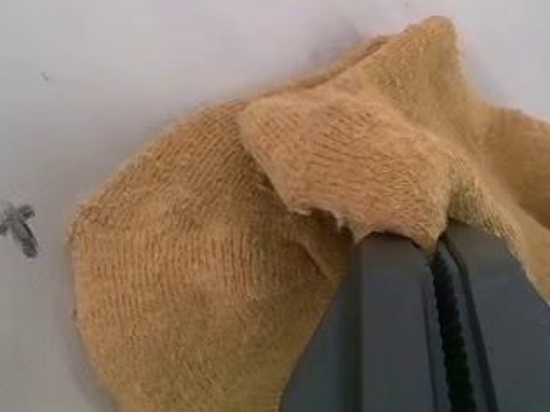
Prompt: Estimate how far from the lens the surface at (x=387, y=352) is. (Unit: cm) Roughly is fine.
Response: 7 centimeters

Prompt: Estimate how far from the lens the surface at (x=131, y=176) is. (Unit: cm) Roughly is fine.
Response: 12 centimeters

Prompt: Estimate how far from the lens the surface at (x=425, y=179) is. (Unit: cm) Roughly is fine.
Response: 9 centimeters

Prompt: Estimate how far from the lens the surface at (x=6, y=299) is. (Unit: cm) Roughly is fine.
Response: 11 centimeters

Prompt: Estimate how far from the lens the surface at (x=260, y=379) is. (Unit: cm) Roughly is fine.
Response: 12 centimeters

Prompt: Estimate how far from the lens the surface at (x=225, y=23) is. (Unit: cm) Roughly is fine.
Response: 18 centimeters

